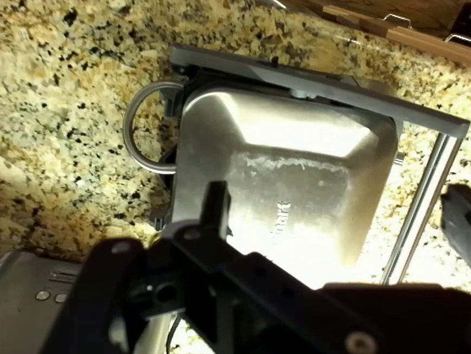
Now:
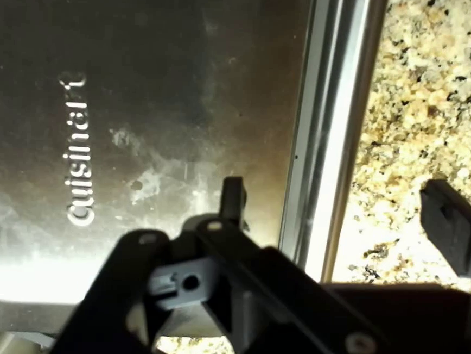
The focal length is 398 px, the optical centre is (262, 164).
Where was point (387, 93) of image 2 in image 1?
[410, 178]
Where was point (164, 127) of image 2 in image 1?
[319, 224]
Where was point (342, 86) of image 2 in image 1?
[412, 232]
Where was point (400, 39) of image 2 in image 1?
[422, 151]
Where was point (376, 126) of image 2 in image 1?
[401, 196]
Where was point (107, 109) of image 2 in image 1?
[296, 216]
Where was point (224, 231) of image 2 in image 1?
on the gripper
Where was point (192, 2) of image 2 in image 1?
[344, 177]
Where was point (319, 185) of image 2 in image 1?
[396, 264]
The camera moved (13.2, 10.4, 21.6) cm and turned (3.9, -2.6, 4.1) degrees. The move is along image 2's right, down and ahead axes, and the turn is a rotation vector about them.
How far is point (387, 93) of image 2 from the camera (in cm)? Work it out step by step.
In image 1: (410, 178)
Lens distortion: small
Without the rotation = (410, 178) rotated by (-3.9, 2.6, -4.1) degrees = (433, 194)
Shift in y = 194 - 93 = 101 px
Pixels from centre = 194 - 164 = 30 px
Depth = (focal length * move down - pixels from centre * move ahead) / shift = (398 * 10.4 - 30 * 21.6) / 101 = (4139.2 - 648) / 101 = 3491.2 / 101 = 34.6 cm
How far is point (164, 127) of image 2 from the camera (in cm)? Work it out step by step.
In image 1: (319, 224)
Lens distortion: small
Without the rotation = (319, 224) rotated by (-3.9, 2.6, -4.1) degrees = (344, 248)
Shift in x = 344 - 164 = 180 px
Pixels from centre = 344 - 262 = 82 px
Depth = (focal length * move right - pixels from centre * move ahead) / shift = (398 * 13.2 - 82 * 21.6) / 180 = (5253.6 - 1771.2) / 180 = 3482.4 / 180 = 19.3 cm
